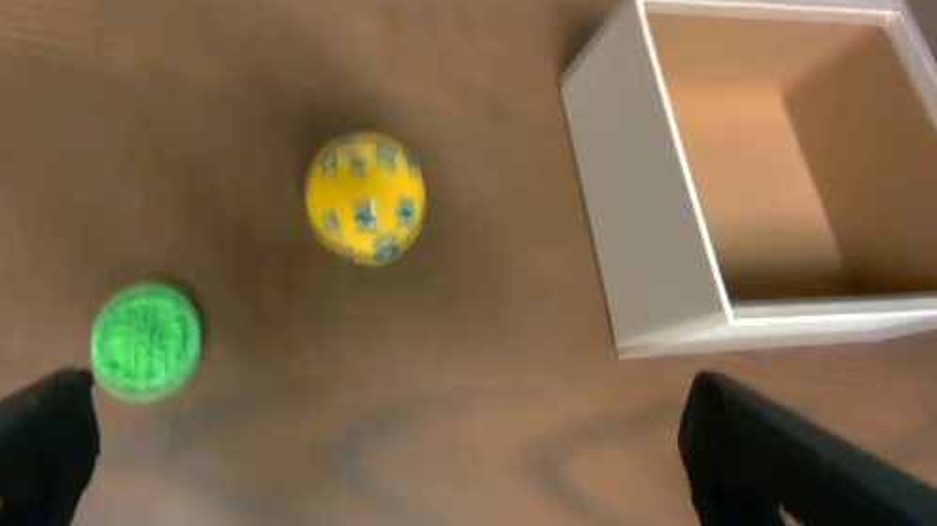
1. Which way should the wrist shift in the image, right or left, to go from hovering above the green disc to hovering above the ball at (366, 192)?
Right
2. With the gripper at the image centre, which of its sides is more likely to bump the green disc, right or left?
Left
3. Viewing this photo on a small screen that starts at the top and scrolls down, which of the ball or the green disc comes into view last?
The green disc
